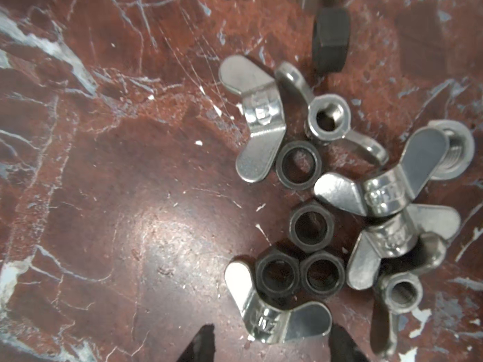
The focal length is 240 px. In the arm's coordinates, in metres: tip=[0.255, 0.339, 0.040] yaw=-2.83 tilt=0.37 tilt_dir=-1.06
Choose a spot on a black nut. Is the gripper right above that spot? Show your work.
Black nut: pixel (311, 219)
Where the gripper would land: (268, 315)
Error right in the image ≈ 0.020 m
Error up in the image ≈ 0.041 m
Image right, in the arm's axes = (cos(yaw), sin(yaw)) = (cos(-2.83), sin(-2.83)) = (-0.952, -0.307)
Image up, in the arm's axes = (-sin(yaw), cos(yaw)) = (0.307, -0.952)
Move = error right × image right + error up × image up = 0.020 × (-0.952, -0.307) + 0.041 × (0.307, -0.952) = (-0.006, -0.045) m
Target = tip + move = (0.255, 0.339) + (-0.006, -0.045) = (0.249, 0.294) m
Distance to move = √((-0.006)² + (-0.045)²) = 0.045 m
Lined up (within 0.02 m)? 0.045 ≥ 0.02, so no
